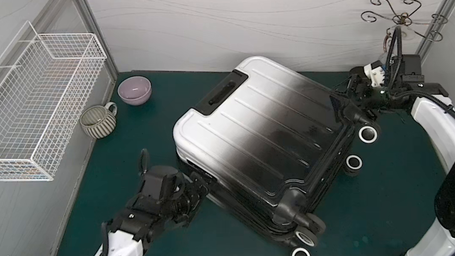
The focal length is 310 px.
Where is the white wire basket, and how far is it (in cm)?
(18, 121), 69.6 cm
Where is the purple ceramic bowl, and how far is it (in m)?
(134, 90), 1.142 m
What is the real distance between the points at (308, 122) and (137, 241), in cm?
47.9
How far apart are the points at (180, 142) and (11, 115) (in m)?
0.371
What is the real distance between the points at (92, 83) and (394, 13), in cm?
89.4
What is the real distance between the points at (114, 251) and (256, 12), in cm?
83.9
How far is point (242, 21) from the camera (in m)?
1.118
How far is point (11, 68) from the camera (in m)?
0.694
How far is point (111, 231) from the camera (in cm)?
56.0
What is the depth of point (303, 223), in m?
0.673
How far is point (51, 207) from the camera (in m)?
0.867
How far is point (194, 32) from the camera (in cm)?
109.5
